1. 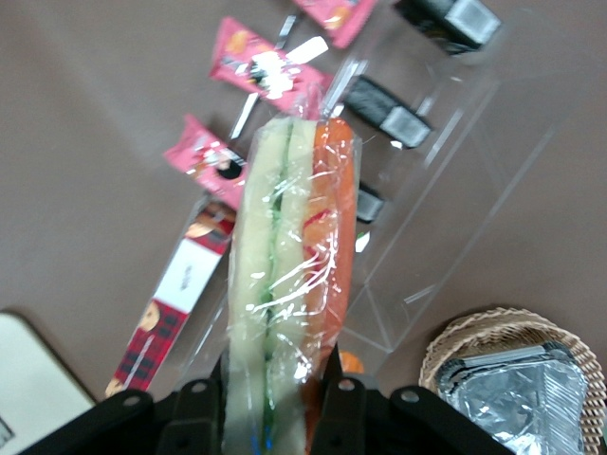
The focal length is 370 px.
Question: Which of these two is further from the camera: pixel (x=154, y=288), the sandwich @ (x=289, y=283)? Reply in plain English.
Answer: It's pixel (x=154, y=288).

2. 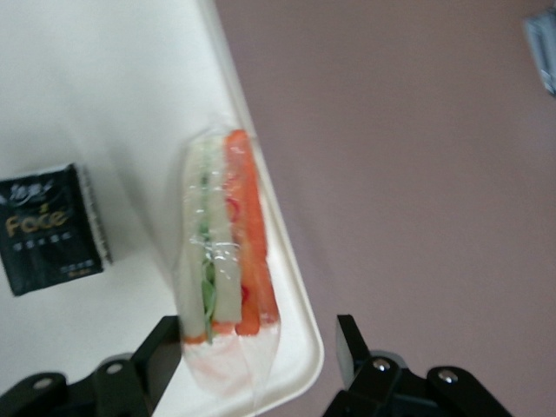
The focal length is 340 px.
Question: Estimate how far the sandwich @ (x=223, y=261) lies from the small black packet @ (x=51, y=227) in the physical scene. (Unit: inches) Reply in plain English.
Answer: Roughly 4.8 inches.

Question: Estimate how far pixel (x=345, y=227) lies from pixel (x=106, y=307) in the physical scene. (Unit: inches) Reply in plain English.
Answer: They're about 7.6 inches apart.

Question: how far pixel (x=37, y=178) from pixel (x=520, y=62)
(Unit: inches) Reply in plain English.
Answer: Roughly 16.2 inches.

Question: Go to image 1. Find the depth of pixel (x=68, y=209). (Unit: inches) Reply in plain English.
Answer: Roughly 18.2 inches.

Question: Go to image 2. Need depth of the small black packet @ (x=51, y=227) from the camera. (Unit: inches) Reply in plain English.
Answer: Around 8.0 inches.

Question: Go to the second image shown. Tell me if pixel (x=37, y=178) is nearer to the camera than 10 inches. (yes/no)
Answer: Yes.

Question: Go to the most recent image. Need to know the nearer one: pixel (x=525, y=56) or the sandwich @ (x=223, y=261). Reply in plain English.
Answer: Should be the sandwich @ (x=223, y=261).

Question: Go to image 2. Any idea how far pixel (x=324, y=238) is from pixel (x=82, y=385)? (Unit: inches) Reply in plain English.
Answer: My estimate is 8.0 inches.

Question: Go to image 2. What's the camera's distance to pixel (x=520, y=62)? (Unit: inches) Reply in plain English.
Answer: Looks like 12.4 inches.

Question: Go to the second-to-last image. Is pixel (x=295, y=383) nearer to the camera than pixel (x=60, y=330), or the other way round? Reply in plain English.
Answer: Pixel (x=295, y=383) is closest.

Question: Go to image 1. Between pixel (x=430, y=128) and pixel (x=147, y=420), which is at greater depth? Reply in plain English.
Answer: Pixel (x=430, y=128) is the farther one.

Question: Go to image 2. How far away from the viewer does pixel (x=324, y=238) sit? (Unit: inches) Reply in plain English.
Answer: Roughly 10.9 inches from the viewpoint.

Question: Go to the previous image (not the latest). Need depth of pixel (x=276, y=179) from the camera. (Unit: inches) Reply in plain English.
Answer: That's 5.5 inches.

